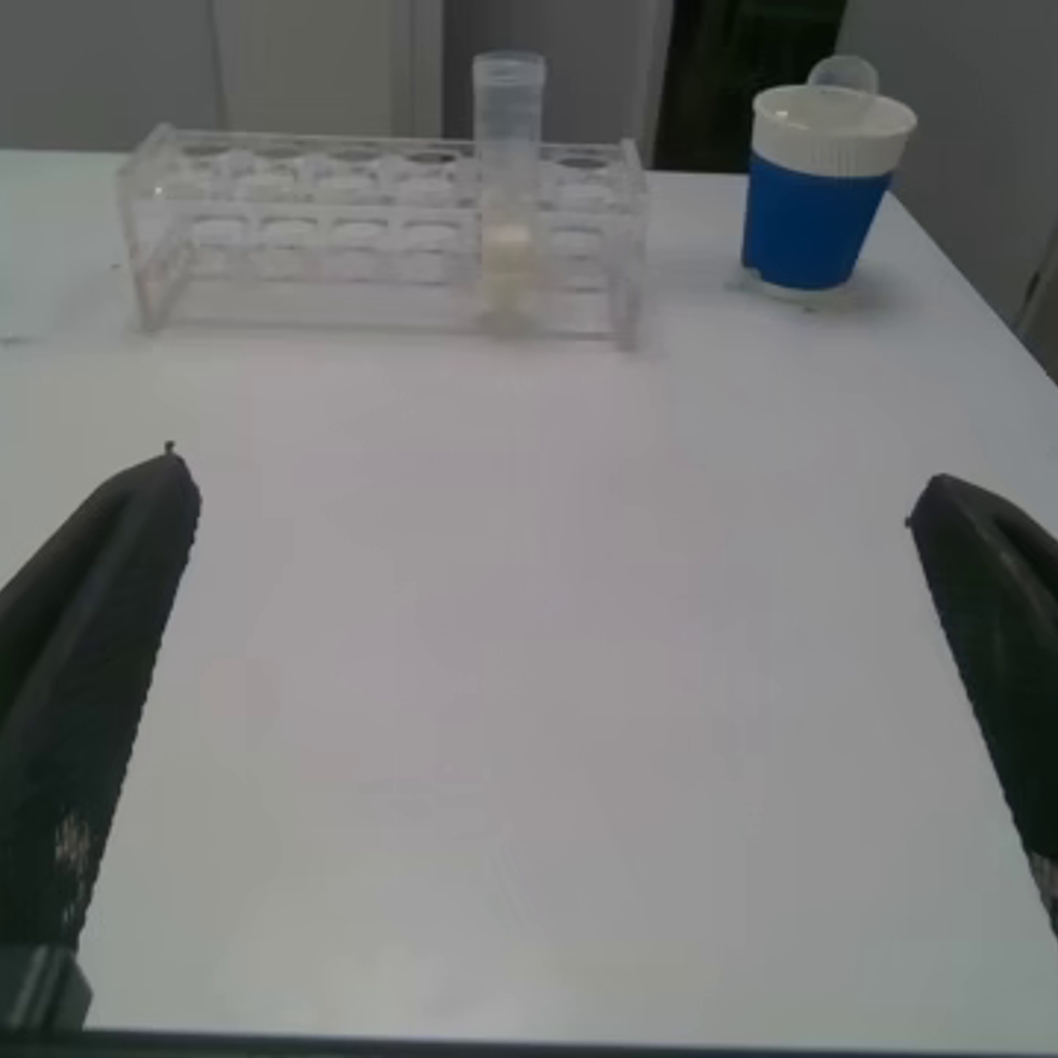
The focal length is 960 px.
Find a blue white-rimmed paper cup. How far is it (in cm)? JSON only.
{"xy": [824, 163], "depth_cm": 45.1}
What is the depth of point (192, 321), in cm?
46.4
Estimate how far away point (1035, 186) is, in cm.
142.9
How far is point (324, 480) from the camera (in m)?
0.37
